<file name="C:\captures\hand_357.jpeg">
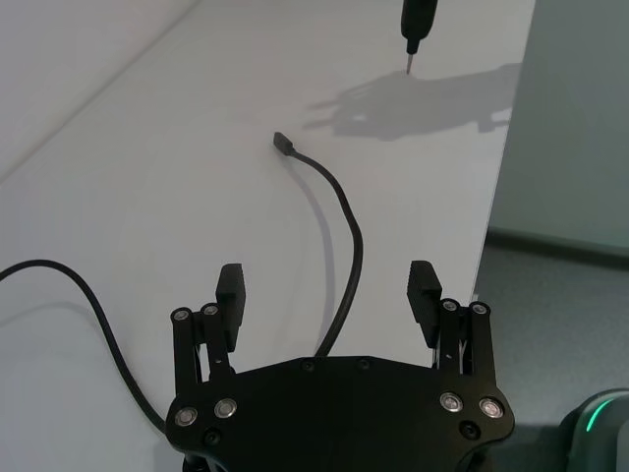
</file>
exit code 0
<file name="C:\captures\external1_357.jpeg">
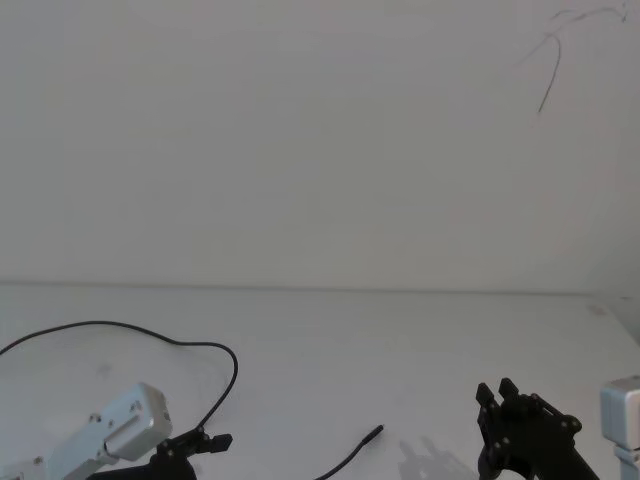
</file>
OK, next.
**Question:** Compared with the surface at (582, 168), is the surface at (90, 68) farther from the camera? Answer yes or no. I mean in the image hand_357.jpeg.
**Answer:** no

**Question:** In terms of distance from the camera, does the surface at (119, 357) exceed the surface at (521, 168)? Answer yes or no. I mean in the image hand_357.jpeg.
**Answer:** no

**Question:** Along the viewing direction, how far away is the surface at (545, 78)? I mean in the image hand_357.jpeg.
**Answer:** Looks like 27.7 inches.

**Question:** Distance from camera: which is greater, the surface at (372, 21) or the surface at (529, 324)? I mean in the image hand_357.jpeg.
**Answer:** I'd go with the surface at (529, 324).

